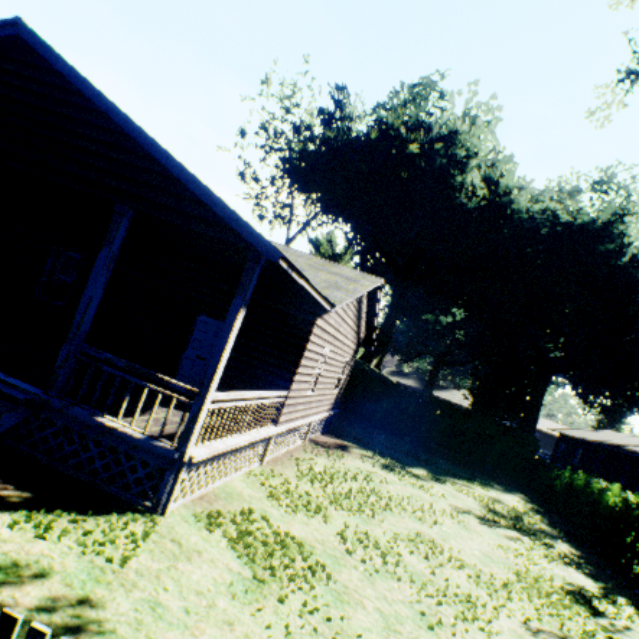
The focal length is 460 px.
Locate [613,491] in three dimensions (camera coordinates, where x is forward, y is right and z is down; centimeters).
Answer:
(1666, 1145, 667)

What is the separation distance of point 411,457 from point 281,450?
1066 cm

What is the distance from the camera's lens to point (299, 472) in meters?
12.7

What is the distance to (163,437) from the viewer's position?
8.13 m

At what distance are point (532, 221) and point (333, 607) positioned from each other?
39.5m

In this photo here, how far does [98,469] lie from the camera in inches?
303

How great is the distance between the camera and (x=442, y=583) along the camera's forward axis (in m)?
8.35

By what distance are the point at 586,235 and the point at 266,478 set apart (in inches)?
1417

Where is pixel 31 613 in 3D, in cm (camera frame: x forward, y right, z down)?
(444, -276, 284)

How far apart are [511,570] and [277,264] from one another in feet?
30.6

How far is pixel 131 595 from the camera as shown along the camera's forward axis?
5.18 meters

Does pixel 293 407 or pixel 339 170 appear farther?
pixel 339 170

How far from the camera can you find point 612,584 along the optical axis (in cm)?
1225

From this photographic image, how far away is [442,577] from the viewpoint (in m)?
8.63

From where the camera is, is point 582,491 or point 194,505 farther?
point 582,491

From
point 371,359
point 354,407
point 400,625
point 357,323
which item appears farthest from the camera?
point 371,359

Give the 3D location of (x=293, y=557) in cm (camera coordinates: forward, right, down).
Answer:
(732, -41, 391)

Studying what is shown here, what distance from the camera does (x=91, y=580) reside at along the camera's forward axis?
5.22 m

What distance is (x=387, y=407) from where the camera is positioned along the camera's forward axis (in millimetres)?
29139

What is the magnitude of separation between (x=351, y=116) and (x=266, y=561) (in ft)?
171

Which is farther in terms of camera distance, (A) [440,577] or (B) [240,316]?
(A) [440,577]

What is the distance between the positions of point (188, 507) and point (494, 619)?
573cm

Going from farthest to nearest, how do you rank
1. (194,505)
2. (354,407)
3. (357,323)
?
1. (354,407)
2. (357,323)
3. (194,505)
